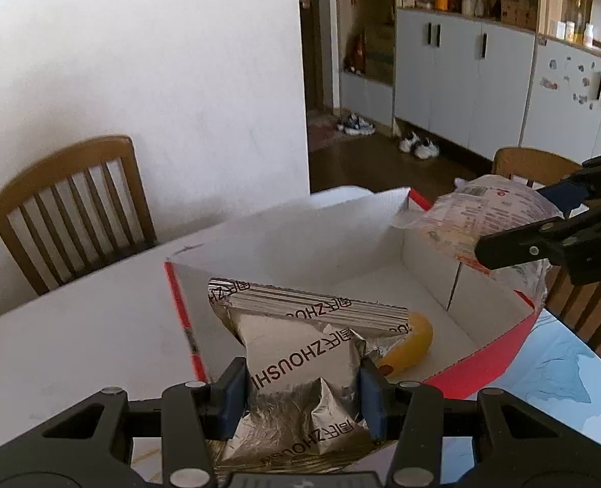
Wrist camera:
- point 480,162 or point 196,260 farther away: Point 480,162
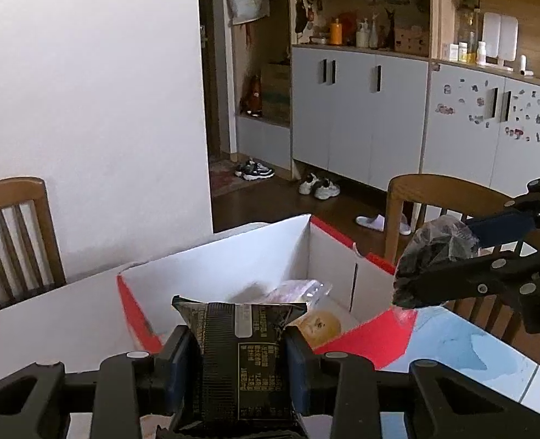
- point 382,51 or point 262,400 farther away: Point 382,51
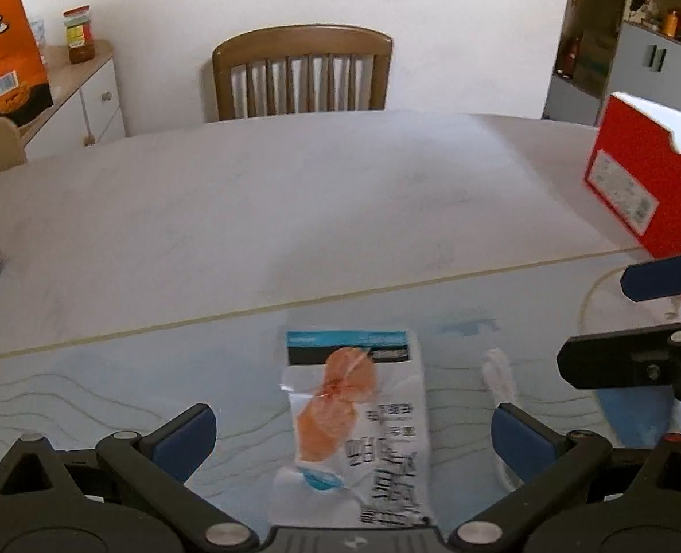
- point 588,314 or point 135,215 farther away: Point 135,215
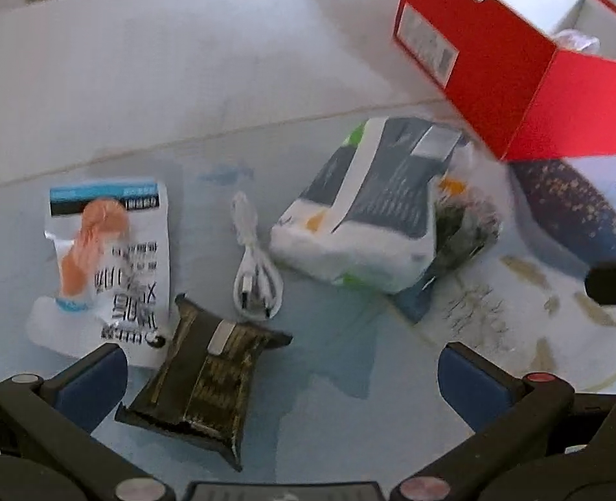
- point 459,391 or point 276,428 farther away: Point 276,428
